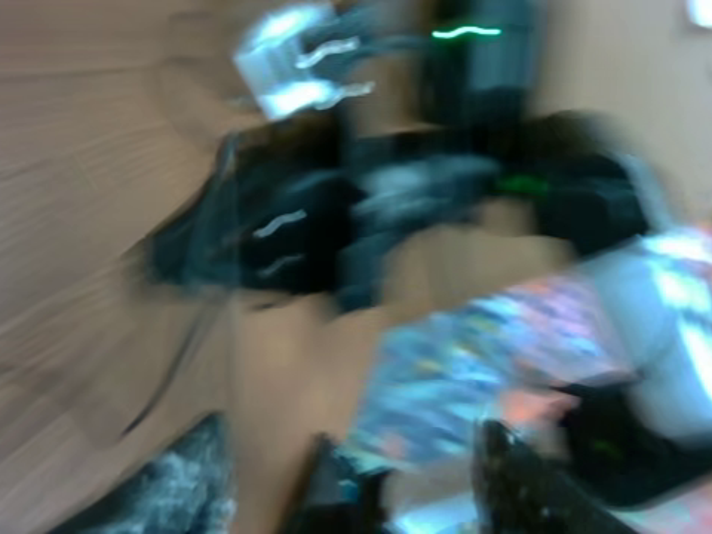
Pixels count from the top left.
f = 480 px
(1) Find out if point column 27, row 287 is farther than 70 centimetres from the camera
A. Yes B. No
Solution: B
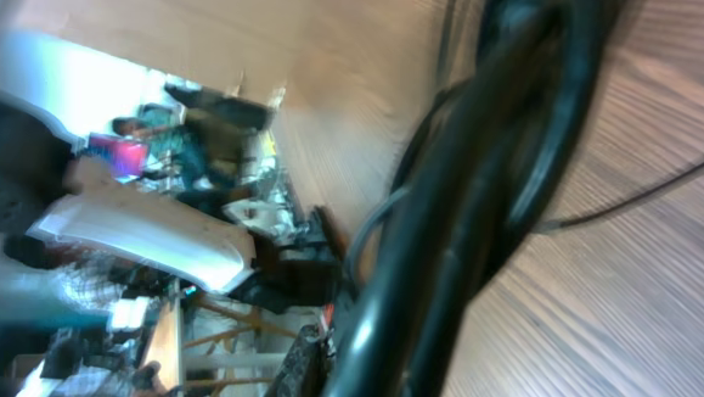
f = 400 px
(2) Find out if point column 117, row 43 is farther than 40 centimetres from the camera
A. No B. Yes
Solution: B
